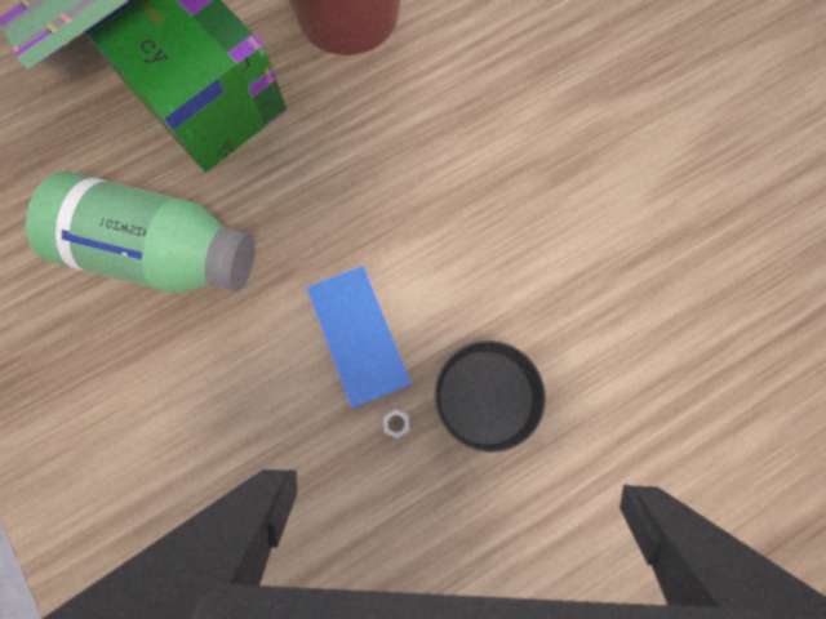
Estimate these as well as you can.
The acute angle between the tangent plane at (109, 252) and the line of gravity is 51°.
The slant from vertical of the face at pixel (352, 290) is 90°.
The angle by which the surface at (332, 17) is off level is 86°.
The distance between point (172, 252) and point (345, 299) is 87 mm.
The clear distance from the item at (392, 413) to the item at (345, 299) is 9 mm.
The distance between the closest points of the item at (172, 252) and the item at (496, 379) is 109 mm.
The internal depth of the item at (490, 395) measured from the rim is 14 mm.
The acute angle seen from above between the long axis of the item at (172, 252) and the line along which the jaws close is 12°.
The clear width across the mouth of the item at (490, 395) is 53 mm.
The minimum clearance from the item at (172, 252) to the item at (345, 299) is 30 mm.
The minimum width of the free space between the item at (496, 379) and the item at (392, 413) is 15 mm.
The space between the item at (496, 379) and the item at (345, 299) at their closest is 14 mm.
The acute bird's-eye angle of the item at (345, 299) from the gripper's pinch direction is 66°.
